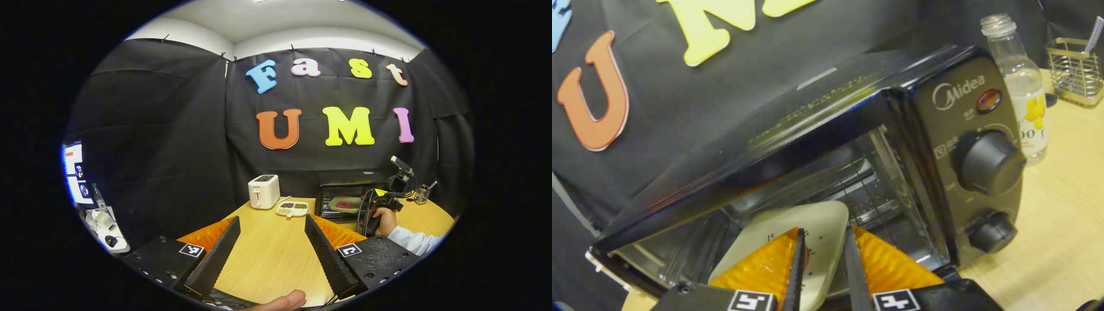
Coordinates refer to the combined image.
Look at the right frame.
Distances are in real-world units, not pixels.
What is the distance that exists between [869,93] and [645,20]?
0.621m

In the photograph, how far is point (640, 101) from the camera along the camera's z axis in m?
0.422

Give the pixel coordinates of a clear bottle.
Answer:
(1016, 80)

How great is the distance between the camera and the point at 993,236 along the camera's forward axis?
122 mm

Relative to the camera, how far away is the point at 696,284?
6.7 cm

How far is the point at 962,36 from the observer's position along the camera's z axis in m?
0.456

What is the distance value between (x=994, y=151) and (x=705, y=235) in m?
0.326

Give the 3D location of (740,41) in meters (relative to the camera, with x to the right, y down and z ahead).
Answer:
(-0.183, -0.266, 0.420)

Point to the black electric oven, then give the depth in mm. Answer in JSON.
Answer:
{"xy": [976, 146], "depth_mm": 97}

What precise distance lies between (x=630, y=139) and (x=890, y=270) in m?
0.632

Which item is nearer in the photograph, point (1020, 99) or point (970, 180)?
point (970, 180)

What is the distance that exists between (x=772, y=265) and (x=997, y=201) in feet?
0.448

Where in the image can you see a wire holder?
[1076, 72]

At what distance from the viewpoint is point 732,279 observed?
0.086m

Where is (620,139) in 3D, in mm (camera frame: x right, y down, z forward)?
(-531, -30, 435)

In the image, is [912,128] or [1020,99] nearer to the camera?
[912,128]

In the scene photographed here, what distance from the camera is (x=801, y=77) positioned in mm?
460

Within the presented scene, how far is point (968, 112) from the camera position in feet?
0.300

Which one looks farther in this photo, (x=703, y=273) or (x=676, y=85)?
(x=676, y=85)

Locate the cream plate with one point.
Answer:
[821,220]

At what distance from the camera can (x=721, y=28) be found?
1.324ft
